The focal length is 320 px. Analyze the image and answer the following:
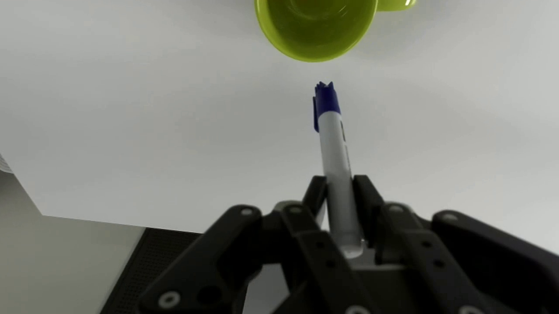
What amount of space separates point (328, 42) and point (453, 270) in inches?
8.65

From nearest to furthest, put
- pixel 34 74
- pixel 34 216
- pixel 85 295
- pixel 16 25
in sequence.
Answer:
1. pixel 16 25
2. pixel 34 74
3. pixel 85 295
4. pixel 34 216

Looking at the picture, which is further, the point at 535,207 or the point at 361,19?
the point at 535,207

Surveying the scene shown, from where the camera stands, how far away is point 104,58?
0.38 metres

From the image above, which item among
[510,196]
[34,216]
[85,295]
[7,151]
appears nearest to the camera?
[510,196]

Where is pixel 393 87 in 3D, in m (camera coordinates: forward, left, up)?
(0.361, -0.126, 0.081)

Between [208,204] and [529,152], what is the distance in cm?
45.8

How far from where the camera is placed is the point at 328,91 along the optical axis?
212 millimetres

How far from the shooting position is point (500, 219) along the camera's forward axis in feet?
1.58

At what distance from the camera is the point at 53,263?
3.355ft

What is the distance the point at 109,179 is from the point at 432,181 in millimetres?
496

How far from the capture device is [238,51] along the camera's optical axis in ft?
1.16

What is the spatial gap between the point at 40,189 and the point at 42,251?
2.101 feet

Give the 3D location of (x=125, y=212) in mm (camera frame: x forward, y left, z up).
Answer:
(576, 278, -96)

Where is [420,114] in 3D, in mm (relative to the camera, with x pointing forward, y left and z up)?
(379, -165, 53)

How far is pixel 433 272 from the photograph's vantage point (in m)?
0.09

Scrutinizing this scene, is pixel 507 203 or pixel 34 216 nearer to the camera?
pixel 507 203

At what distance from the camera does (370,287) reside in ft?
0.29

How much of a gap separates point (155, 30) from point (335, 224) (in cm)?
30.9

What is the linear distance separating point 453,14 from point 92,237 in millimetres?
1186

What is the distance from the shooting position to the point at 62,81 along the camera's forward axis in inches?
15.90

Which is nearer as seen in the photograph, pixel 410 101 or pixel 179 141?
pixel 410 101

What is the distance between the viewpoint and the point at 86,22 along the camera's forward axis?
1.145 feet
